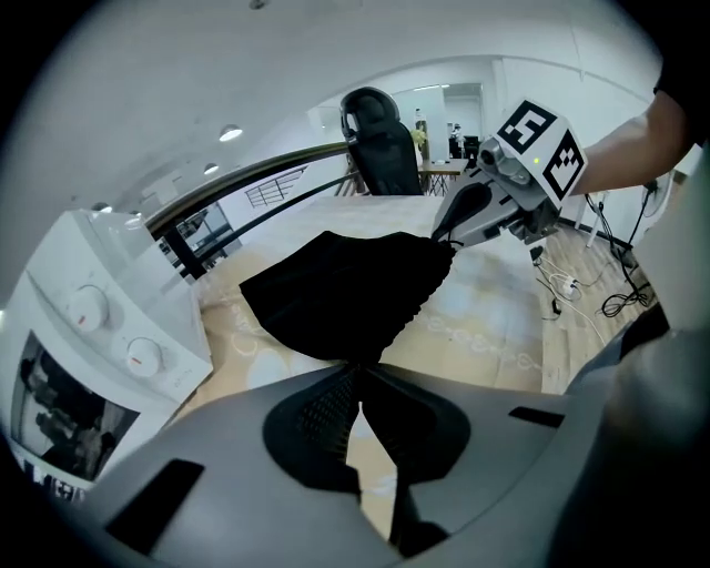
Query: Can you tell how far the black office chair seen at (383, 144) is from the camera? No need to be exact.
Result: ~0.47 m.
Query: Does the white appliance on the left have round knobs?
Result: Yes, it does.
Query: distance from camera to the spot at pixel (253, 336)? No need to be exact.
Result: ~0.21 m.
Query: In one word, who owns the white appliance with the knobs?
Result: I can't tell who owns it from the photo.
Query: Quick one: depth of the spot at pixel (215, 310)? No need to be exact.
Result: ~0.28 m.
Query: Give me the range from the camera to the spot at pixel (423, 351). No need to be exact.
Result: ~0.16 m.
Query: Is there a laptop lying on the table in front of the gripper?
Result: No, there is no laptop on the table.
